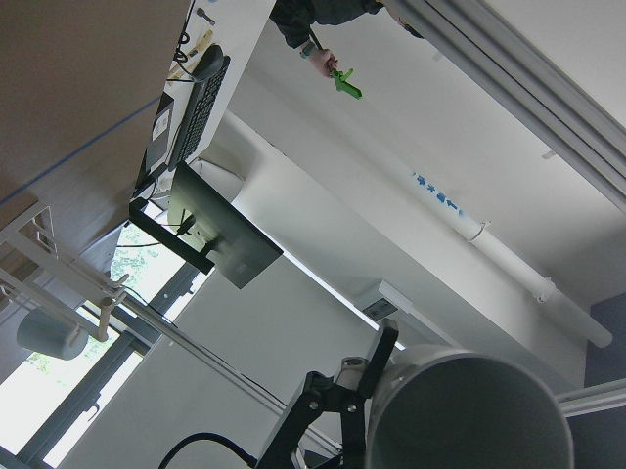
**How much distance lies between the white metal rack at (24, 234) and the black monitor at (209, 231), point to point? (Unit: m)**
0.553 metres

